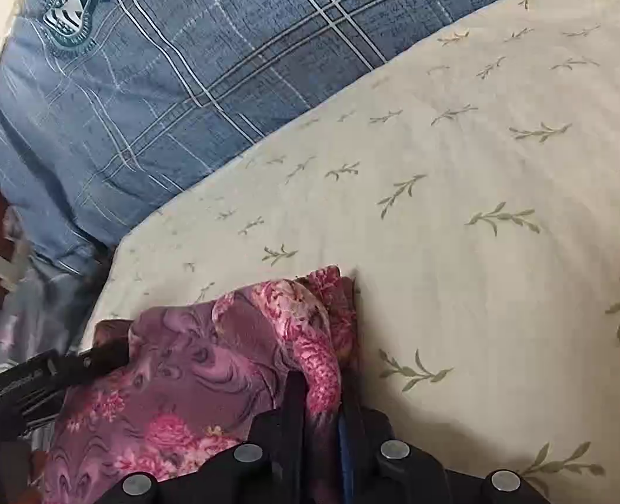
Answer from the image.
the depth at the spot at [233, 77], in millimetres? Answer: 330 mm from the camera.
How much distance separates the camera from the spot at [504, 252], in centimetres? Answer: About 9.8 cm from the camera.
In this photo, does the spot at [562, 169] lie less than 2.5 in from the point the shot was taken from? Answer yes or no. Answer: No.
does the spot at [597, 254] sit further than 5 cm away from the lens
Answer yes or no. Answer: Yes.
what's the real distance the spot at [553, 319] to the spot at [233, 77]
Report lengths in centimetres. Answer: It comes to 34.5 cm.
